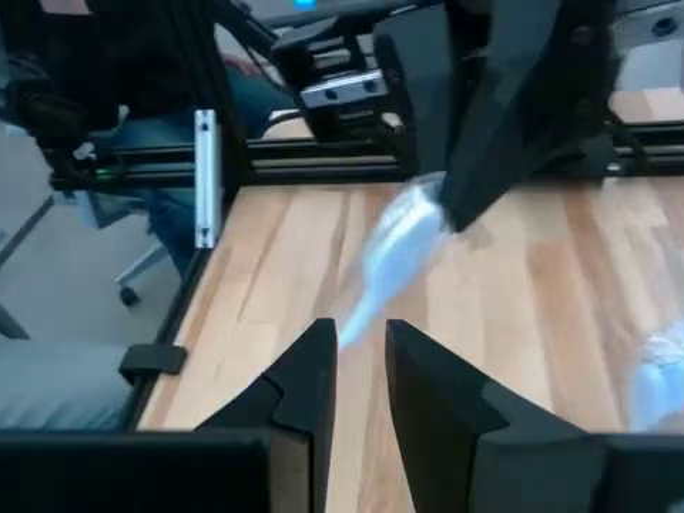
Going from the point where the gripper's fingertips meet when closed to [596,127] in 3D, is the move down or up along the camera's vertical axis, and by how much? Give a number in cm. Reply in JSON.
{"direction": "up", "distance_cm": 6.3}

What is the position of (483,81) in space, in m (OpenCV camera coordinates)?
(0.042, -0.052, 0.141)

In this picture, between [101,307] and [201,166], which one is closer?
[201,166]

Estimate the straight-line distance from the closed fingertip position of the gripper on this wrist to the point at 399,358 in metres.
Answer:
0.022

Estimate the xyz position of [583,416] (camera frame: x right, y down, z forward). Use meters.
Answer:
(0.172, 0.115, 0.338)

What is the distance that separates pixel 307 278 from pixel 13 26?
0.454m

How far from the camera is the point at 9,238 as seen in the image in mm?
1864

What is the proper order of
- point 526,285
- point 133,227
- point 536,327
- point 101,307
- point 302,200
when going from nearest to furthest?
point 536,327
point 526,285
point 302,200
point 101,307
point 133,227

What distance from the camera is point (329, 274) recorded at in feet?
1.512

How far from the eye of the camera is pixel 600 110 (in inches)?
6.23

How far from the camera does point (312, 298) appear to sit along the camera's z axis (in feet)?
1.448

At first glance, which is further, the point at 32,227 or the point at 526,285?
the point at 32,227

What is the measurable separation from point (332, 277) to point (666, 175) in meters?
0.366

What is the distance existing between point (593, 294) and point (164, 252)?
1.497 meters

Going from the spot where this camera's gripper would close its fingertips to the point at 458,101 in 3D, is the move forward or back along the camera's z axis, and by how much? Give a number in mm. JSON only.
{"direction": "forward", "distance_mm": 42}

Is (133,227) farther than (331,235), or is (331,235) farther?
(133,227)

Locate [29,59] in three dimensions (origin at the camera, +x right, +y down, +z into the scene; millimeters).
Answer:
(-371, -234, 524)

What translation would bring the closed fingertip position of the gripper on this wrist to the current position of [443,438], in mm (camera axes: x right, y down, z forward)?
(11, 8, -40)

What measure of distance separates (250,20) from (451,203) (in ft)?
1.284

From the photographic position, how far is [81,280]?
1653mm

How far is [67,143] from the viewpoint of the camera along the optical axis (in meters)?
0.578

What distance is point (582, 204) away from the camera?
1.597 ft

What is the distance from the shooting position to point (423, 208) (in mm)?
126

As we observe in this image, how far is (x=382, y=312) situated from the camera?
421mm

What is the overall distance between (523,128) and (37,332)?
1.762m

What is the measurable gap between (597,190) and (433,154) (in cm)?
43.4

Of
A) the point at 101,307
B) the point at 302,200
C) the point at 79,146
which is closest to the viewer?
the point at 302,200
